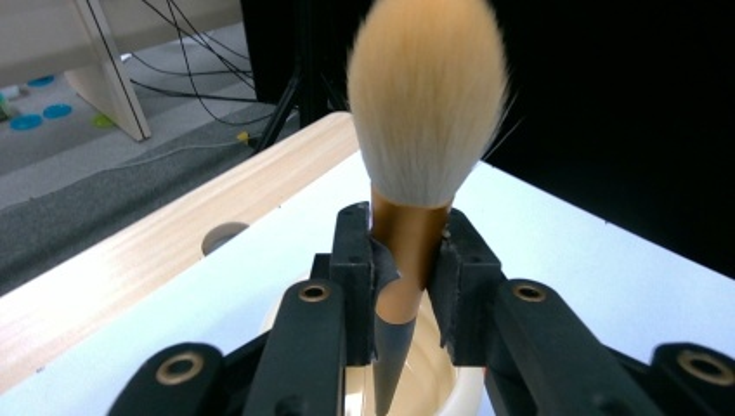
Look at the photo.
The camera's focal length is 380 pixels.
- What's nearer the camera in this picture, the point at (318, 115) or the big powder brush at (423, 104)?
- the big powder brush at (423, 104)
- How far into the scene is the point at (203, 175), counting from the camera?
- 1.4 meters
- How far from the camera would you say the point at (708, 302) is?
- 0.3 meters
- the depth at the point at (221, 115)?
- 1.6 meters
